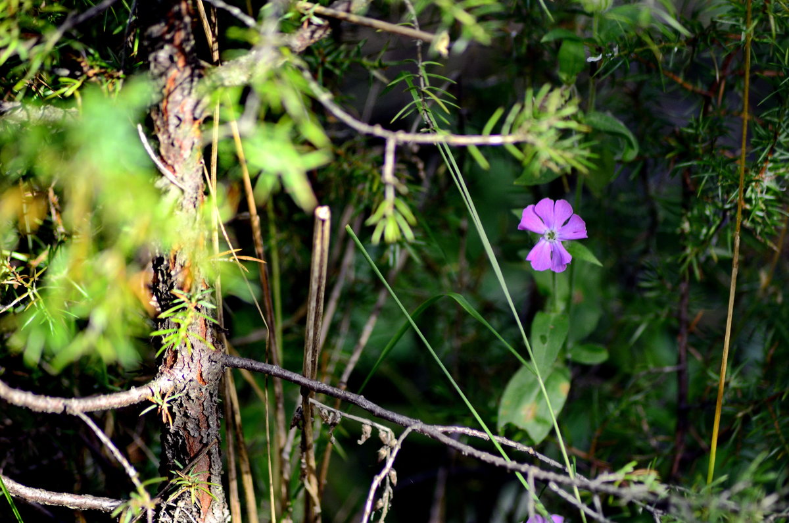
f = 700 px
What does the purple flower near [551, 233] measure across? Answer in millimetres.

around 31mm

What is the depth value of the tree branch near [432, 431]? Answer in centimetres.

around 24.8cm

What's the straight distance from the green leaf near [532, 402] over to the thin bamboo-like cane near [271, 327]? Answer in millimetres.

around 138mm

